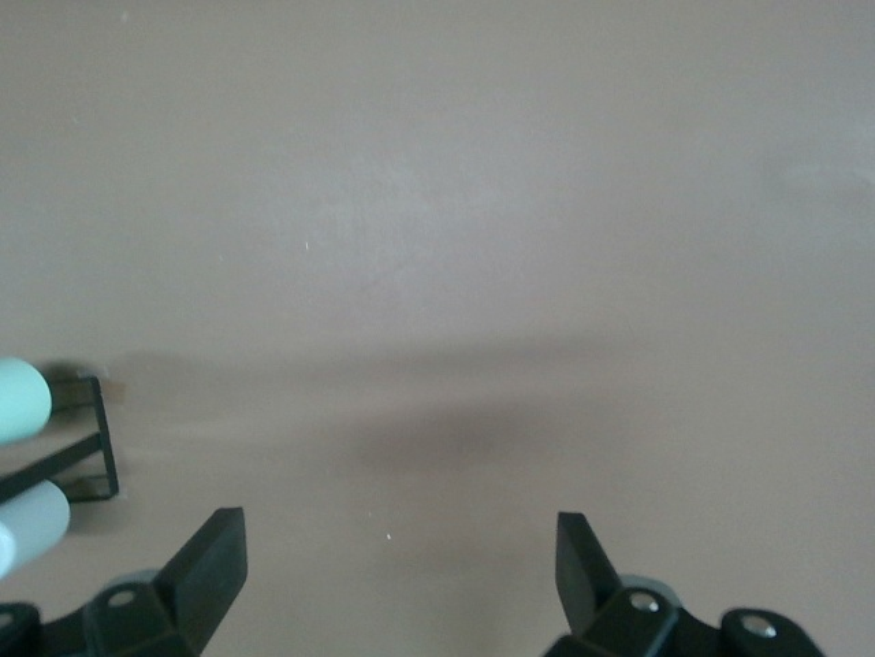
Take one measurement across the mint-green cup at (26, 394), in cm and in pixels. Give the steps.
True size ≈ 6.6 cm
Edge pixels: (26, 363), (26, 437)
Size in pixels = 437 - 363 = 74 px
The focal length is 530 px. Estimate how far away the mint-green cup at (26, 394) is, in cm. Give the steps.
Distance from the camera = focal length * true size / size in pixels = 530 * 6.6 / 74 = 47.3 cm
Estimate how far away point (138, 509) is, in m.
0.57
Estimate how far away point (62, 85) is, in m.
0.51
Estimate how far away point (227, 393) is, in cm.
55.6
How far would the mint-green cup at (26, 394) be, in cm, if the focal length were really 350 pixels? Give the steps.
Distance from the camera = focal length * true size / size in pixels = 350 * 6.6 / 74 = 31.2 cm
